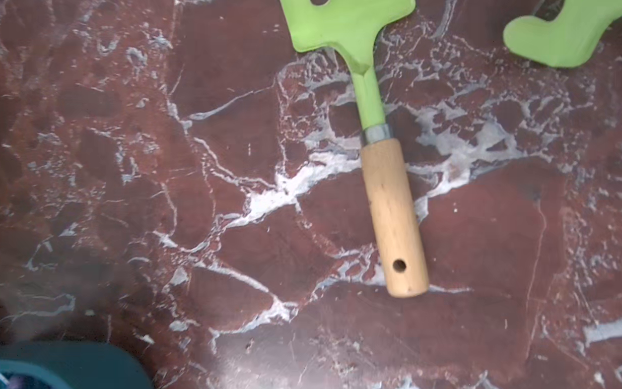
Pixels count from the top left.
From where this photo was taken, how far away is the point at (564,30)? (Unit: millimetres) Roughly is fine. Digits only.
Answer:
184
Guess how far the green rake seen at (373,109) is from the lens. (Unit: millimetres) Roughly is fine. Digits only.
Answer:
197
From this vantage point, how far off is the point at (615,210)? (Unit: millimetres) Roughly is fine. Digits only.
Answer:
188
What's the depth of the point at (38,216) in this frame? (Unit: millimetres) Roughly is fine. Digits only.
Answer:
248
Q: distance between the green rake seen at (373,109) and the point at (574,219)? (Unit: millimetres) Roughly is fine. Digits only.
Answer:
123
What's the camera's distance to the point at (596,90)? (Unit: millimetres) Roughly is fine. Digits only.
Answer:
193
